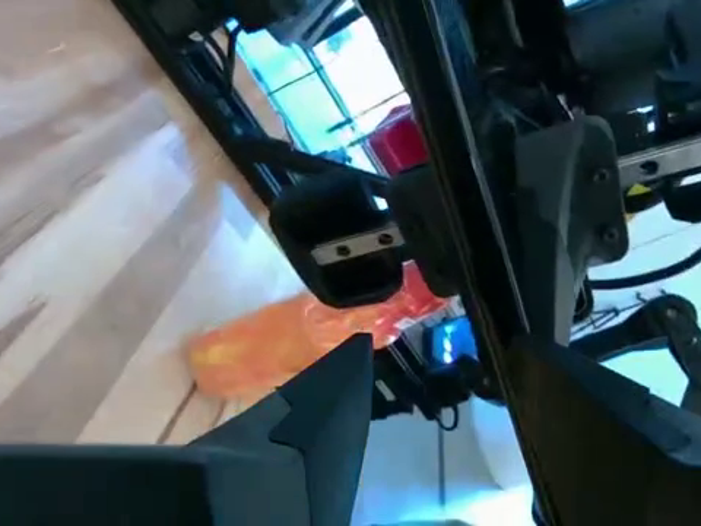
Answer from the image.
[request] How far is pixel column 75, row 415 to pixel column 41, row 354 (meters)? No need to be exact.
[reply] My estimate is 0.04 m.
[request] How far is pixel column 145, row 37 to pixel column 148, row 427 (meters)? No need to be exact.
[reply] My estimate is 0.36 m.
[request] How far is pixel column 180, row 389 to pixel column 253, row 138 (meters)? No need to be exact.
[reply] My estimate is 0.29 m.
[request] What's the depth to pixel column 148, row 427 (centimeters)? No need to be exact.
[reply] Approximately 33 cm.
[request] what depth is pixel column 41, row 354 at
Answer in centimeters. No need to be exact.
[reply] 29 cm, roughly.
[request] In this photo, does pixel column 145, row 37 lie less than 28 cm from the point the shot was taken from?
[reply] No.
